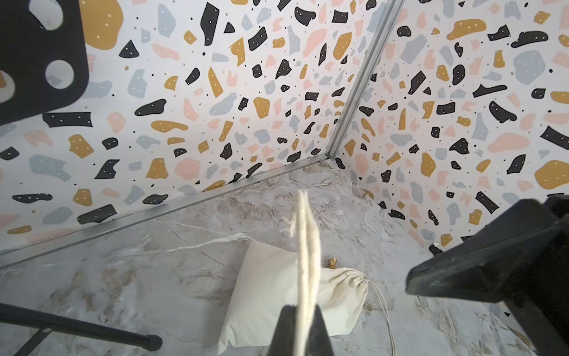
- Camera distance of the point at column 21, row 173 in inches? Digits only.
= 16.0
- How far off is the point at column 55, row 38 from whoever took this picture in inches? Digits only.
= 8.4
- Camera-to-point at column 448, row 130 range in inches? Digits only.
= 25.4
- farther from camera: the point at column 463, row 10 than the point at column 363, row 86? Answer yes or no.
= No
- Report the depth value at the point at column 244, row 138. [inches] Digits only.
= 25.4
